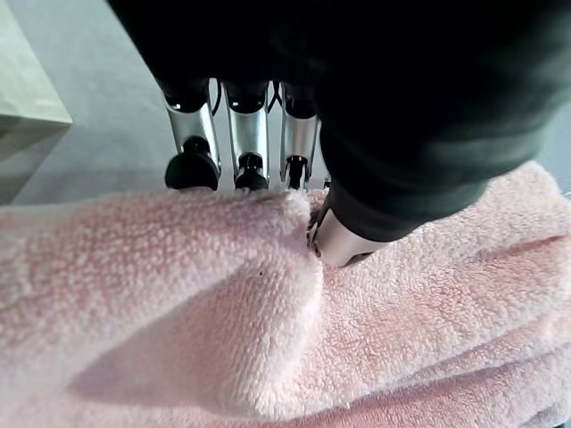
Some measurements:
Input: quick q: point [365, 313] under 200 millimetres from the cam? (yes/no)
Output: yes
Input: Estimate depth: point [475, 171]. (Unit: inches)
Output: 2.2
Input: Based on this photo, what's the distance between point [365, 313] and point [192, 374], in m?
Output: 0.077
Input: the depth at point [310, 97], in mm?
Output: 120
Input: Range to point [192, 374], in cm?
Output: 11.9
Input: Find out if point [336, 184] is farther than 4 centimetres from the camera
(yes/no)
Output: yes
